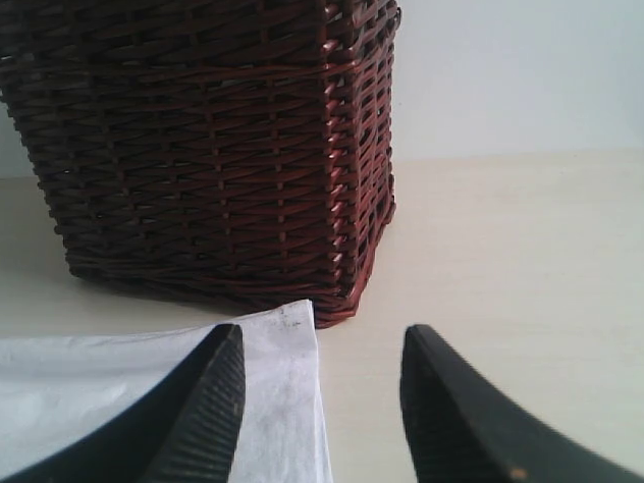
At what distance from the camera does the point at [285, 234] appear in m? Answer in JSON.
=> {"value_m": 0.382}
At what distance from the camera does the point at [337, 27] appear in m? Answer in JSON.
=> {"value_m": 0.297}
At what distance from the camera does the point at [369, 458] appear in m? Answer in JSON.
=> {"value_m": 0.312}
